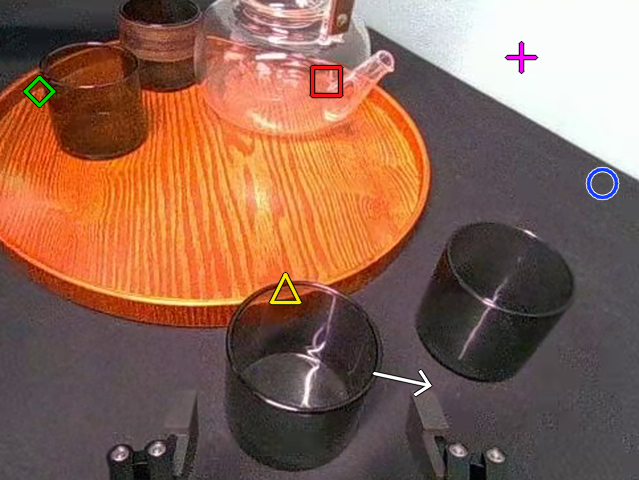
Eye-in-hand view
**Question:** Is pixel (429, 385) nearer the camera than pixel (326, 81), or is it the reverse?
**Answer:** pixel (429, 385)

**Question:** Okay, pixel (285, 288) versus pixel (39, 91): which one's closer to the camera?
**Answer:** pixel (285, 288)

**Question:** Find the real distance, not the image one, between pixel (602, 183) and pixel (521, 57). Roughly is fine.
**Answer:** approx. 0.14 meters

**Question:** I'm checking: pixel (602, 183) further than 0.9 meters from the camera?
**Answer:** no

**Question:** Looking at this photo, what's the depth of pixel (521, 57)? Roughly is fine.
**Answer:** approx. 0.49 meters

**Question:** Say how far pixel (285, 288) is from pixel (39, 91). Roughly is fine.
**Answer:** approx. 0.32 meters

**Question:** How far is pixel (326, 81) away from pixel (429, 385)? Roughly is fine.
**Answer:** approx. 0.23 meters

